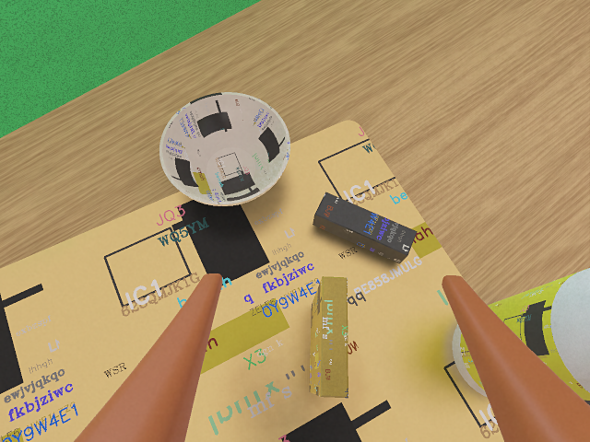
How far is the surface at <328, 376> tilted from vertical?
90 deg
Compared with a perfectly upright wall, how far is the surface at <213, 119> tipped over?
37 deg
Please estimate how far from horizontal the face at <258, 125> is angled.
52 deg
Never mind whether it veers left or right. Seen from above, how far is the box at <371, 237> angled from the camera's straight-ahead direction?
69 deg
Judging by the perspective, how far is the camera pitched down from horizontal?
68 deg
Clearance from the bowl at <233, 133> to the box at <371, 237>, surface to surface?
3.7 centimetres
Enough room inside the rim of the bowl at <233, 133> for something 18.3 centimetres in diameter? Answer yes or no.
no
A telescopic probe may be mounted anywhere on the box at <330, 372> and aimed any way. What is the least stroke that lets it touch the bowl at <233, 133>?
8.4 centimetres
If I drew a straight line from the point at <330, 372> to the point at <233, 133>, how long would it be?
22.4 centimetres
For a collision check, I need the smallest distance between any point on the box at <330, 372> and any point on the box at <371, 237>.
5.5 centimetres
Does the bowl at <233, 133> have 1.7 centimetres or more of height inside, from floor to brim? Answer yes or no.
yes
